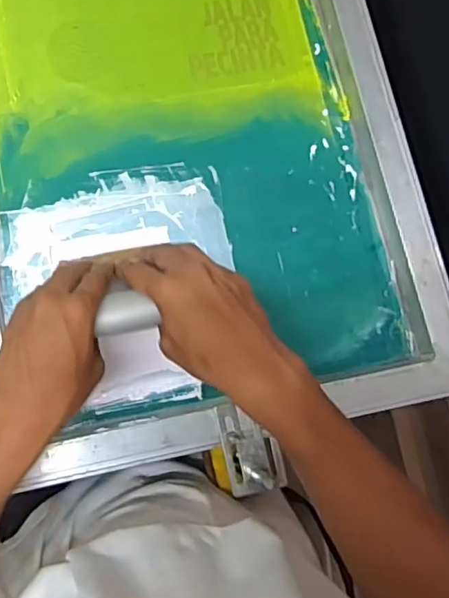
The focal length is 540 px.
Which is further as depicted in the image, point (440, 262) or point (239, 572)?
point (440, 262)

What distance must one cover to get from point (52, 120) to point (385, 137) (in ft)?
1.117

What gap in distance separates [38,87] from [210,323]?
32.9cm

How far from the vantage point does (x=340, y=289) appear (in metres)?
0.588

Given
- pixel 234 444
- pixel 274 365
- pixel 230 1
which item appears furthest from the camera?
pixel 230 1

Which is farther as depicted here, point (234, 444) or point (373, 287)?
point (373, 287)

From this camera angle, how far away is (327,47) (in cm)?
59.9

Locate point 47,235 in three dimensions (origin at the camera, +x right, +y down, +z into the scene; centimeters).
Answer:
(-17.6, -6.5, 51.0)

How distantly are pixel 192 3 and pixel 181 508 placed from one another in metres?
0.509

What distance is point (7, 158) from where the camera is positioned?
1.655 feet

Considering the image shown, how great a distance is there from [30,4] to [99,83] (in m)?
0.117

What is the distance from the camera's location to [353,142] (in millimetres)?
601

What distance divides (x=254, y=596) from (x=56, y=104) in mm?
457

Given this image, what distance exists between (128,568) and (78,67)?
1.506 ft

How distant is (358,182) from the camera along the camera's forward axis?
602mm

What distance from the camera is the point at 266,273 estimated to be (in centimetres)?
57.1

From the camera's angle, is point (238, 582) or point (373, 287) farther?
point (373, 287)

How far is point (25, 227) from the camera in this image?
19.88 inches

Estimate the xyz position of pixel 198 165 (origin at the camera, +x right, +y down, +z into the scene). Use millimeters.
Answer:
(-30, -142, 557)

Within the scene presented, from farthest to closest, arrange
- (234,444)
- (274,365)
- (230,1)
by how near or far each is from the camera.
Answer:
(230,1) > (234,444) > (274,365)

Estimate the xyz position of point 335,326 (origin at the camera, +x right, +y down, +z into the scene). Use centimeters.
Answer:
(10.2, 2.3, 58.3)

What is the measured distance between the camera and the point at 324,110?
599mm

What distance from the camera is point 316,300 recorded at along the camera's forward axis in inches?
22.90
